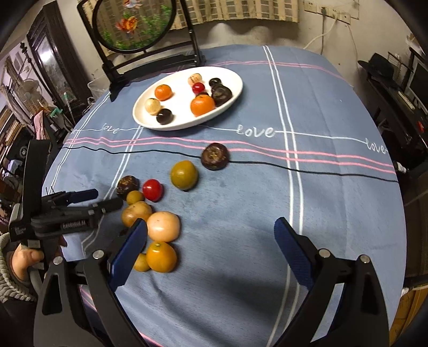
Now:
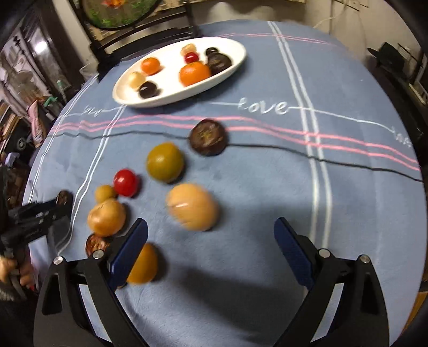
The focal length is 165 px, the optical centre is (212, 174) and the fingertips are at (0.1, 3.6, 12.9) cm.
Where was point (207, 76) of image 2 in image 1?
[212, 107]
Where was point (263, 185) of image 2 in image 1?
[255, 190]
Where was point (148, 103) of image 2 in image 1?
[165, 128]
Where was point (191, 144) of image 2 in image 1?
[203, 161]
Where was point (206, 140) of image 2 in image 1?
[214, 158]
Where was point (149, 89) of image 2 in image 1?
[166, 115]
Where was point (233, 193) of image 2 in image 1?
[233, 196]
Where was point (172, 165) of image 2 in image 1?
[189, 177]
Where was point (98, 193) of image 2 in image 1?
[131, 196]
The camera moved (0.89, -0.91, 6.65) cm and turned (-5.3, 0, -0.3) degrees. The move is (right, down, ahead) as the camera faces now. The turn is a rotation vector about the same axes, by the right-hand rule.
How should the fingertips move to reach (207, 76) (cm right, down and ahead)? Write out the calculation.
Match in image 1: (212, 107)
Lens distortion: too large to triangulate
Estimated depth ≈ 20.2 cm
Right of the camera ≈ -0.7 cm
Down from the camera ≈ -13.8 cm
Offset = (right, down, depth) - fingertips = (-0.7, -13.8, 20.2) - (0.1, 3.6, 12.9) = (-0.8, -17.4, 7.3) cm
Is that point where the fingertips would close? no
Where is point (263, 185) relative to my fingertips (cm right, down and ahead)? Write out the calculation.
Match in image 1: (255, 190)
Lens distortion: small
With the camera's turn undone = (255, 190) rotated by (5.3, 0, 0.3) degrees = (255, 175)
Disparity in y = 175 - 185 = -10 px
Pixels from centre = 175 - 174 = 1 px
Depth = (focal length * move down - pixels from centre * move ahead) / disparity = (165 * (-0.91) - 1 * 6.65) / (-10) = (-150.15 - 6.65) / (-10) = -156.8 / (-10) = 15.7 cm
Right of the camera ≈ 5.1 cm
Down from the camera ≈ 1.1 cm
Offset = (right, down, depth) - fingertips = (5.1, 1.1, 15.7) - (0.1, 3.6, 12.9) = (5.0, -2.5, 2.8) cm
Is that point where the fingertips would close? no
